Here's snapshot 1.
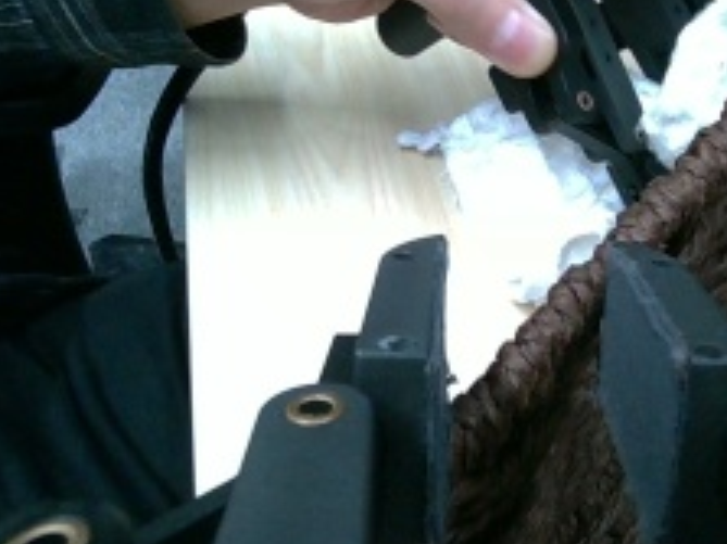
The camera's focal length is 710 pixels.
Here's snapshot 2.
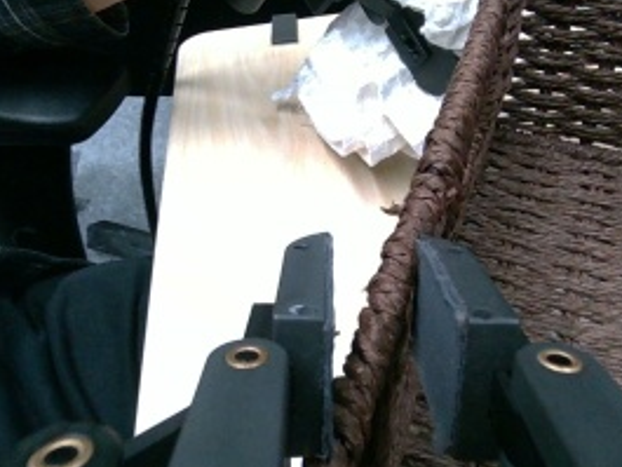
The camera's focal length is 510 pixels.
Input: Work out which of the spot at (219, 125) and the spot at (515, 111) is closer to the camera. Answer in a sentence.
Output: Of the spot at (219, 125) and the spot at (515, 111), the lower depth value goes to the spot at (515, 111).
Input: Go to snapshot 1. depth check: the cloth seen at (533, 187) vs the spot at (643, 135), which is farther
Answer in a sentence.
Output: From the camera's viewpoint, the farther of the cloth seen at (533, 187) and the spot at (643, 135) is the cloth seen at (533, 187).
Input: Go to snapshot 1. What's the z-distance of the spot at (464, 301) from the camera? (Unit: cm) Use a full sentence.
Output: The camera's distance to the spot at (464, 301) comes out to 25.2 cm.
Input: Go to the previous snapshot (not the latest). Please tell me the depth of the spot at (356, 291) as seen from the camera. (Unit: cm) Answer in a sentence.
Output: The estimated depth of the spot at (356, 291) from the camera is 26.6 cm.
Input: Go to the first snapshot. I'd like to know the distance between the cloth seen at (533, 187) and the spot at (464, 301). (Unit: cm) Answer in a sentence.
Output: The actual distance between the cloth seen at (533, 187) and the spot at (464, 301) is close to 4.9 cm.
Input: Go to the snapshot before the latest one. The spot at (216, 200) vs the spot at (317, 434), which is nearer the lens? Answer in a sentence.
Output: Checking the spot at (216, 200) against the spot at (317, 434), the one with less depth is the spot at (317, 434).
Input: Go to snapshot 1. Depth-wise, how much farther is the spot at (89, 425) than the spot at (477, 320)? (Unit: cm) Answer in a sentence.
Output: The camera's distance to the spot at (89, 425) is greater than its distance to the spot at (477, 320) by 8.8 cm.
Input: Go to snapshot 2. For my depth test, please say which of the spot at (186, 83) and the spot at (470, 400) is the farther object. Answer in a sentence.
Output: Of the spot at (186, 83) and the spot at (470, 400), the one farther from the camera is the spot at (186, 83).
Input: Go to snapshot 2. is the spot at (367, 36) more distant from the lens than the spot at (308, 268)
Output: yes
